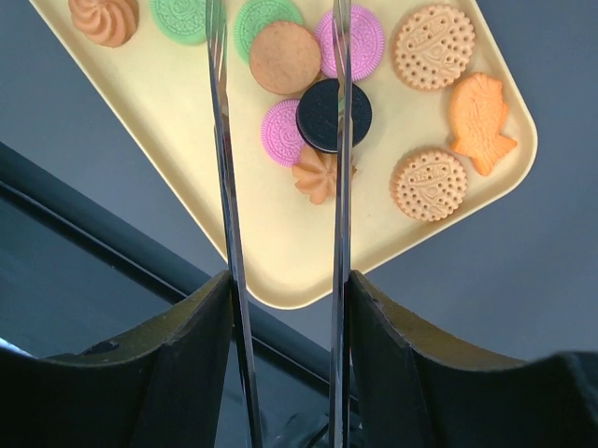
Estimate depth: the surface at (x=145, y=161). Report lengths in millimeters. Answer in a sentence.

It's about 263 mm away.

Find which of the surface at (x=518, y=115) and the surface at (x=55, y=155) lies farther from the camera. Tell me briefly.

The surface at (x=55, y=155).

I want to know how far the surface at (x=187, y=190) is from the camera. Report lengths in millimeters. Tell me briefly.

Approximately 262 mm.

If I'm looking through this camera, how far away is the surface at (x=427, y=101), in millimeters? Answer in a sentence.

I'd estimate 235 mm.

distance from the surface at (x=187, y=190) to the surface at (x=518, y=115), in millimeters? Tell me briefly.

Estimated: 225 mm.

